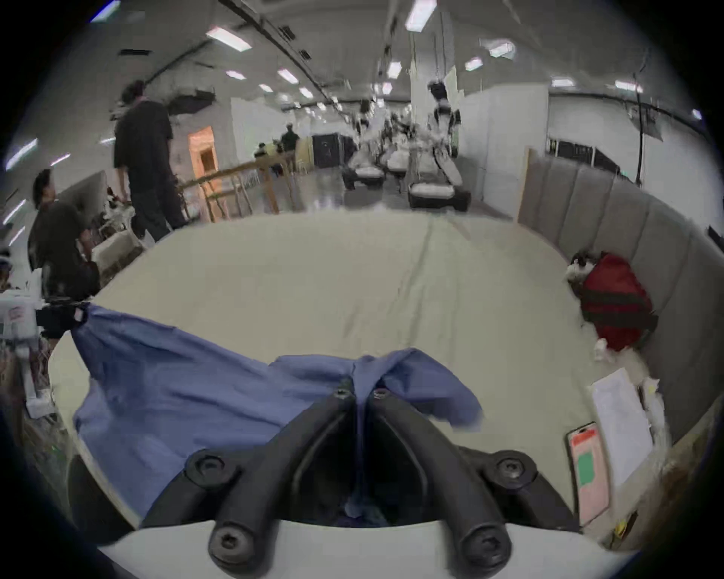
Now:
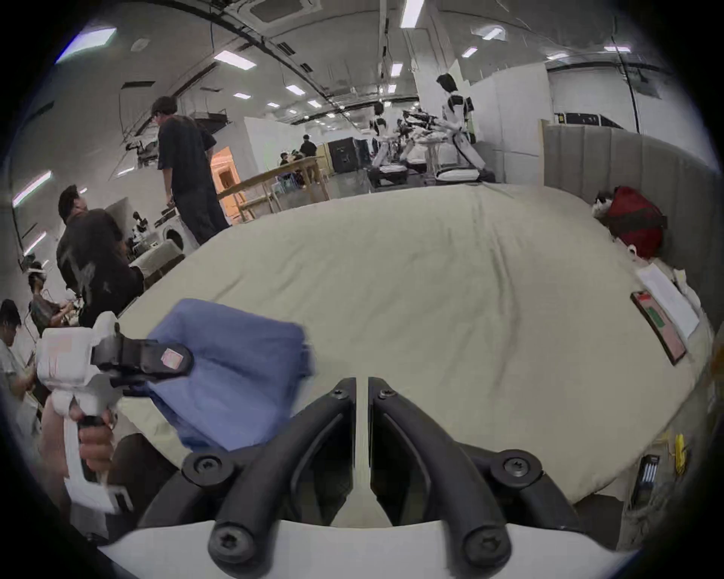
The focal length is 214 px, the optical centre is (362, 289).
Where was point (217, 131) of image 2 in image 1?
[200, 109]
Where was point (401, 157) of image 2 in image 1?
[381, 160]
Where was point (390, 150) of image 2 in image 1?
[372, 151]
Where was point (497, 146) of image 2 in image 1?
[480, 162]
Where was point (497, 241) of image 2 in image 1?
[411, 330]
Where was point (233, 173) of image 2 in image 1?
[213, 154]
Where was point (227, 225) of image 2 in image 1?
[183, 222]
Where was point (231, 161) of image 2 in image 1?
[213, 141]
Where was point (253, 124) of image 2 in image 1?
[239, 107]
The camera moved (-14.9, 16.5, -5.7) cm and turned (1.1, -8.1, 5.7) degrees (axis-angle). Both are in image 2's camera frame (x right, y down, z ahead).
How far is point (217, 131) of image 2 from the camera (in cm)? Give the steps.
Same point in image 1: (200, 109)
Lens distortion: too large to triangulate
Depth ≈ 462.5 cm
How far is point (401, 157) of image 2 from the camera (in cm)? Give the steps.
Same point in image 1: (381, 160)
Lens distortion: too large to triangulate
Depth ≈ 408.1 cm
